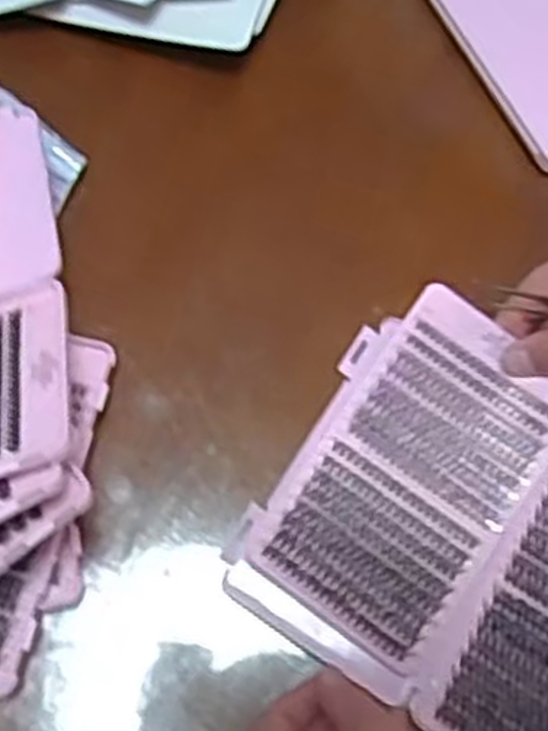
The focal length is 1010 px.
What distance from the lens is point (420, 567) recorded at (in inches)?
20.90

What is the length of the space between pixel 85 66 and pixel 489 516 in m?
0.37

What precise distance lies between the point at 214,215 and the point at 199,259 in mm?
33

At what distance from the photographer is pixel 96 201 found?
2.013 feet

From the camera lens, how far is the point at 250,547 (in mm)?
537

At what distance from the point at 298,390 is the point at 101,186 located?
176mm

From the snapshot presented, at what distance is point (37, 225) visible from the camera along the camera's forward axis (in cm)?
52.7

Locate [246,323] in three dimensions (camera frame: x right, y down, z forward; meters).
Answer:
(-0.017, -0.026, 0.603)

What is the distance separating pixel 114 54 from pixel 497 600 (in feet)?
1.31

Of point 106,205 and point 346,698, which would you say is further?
point 106,205

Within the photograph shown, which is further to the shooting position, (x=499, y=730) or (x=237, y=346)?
(x=237, y=346)

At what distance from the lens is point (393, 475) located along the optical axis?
53.8cm

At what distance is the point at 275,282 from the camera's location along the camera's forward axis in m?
0.62

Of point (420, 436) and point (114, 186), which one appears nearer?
point (420, 436)

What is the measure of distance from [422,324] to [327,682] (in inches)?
7.23

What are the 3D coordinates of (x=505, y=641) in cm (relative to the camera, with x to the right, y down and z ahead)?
(11.7, 13.9, 54.5)

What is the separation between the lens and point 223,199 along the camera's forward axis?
25.03 inches

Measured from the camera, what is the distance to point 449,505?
0.54 m

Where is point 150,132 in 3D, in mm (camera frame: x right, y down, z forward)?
(-79, -149, 635)

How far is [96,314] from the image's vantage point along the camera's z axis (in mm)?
587

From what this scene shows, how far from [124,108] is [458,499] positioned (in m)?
0.32
